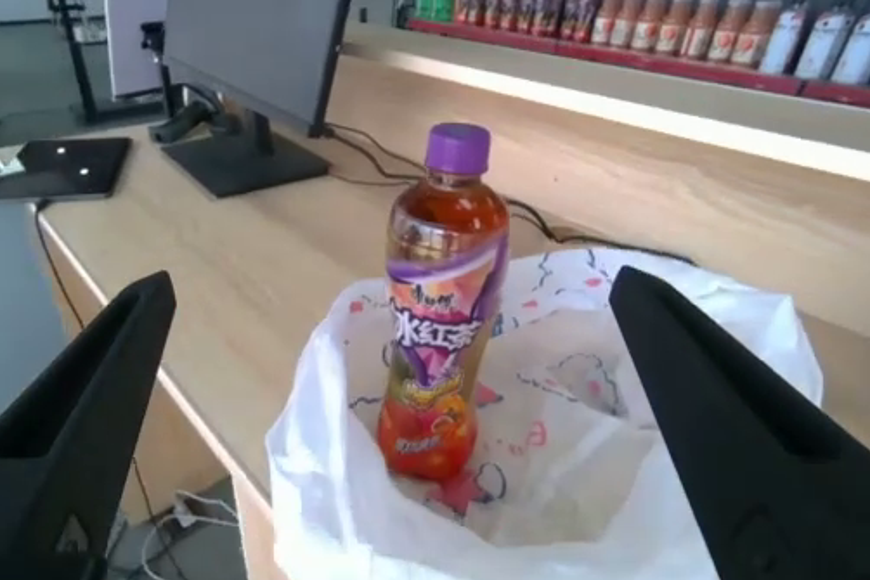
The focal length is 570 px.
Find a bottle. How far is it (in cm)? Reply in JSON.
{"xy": [447, 222], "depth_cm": 20.6}
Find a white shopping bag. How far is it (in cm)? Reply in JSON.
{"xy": [558, 520], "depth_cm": 29.1}
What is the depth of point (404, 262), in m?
0.22
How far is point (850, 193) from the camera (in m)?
0.42
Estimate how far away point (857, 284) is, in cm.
43.5
